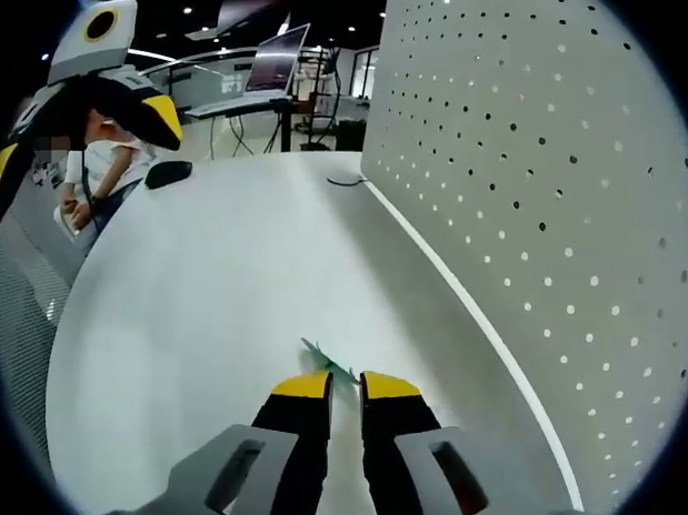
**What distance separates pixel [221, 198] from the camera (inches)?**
About 11.3 inches

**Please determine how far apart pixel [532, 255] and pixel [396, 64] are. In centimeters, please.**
About 26.6 centimeters

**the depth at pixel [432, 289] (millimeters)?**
About 201 millimeters

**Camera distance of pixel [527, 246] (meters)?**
About 0.125 meters

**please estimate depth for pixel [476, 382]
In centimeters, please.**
About 13.2 centimeters

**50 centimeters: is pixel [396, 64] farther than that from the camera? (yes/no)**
No

